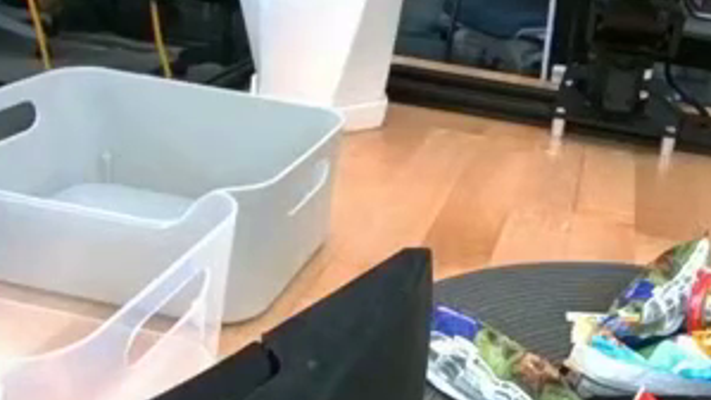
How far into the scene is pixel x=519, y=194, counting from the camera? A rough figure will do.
59cm

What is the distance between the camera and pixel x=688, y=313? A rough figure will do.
39cm

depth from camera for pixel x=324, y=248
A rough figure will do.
50cm

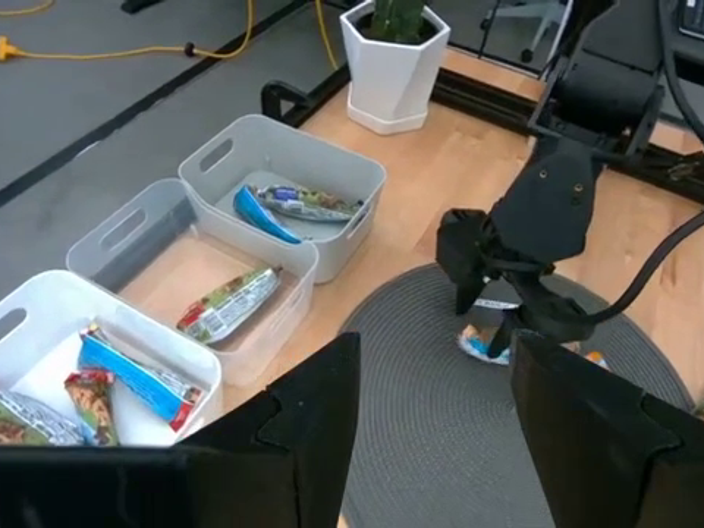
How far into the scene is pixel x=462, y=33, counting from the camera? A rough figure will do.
280cm

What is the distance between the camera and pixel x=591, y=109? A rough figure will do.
33cm

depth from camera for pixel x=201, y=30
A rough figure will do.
263cm

